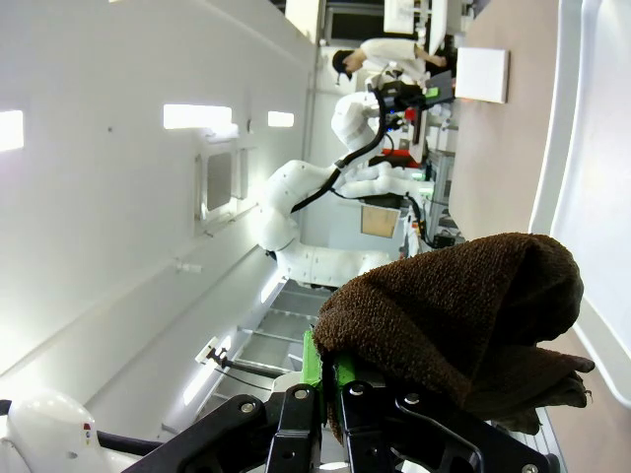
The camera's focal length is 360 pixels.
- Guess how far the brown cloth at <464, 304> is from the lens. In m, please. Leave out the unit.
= 0.113
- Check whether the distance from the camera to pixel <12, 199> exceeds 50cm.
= yes
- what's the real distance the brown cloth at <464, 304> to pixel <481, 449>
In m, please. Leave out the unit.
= 0.053
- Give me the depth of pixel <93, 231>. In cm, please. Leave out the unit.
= 180.1
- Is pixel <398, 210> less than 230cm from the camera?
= no
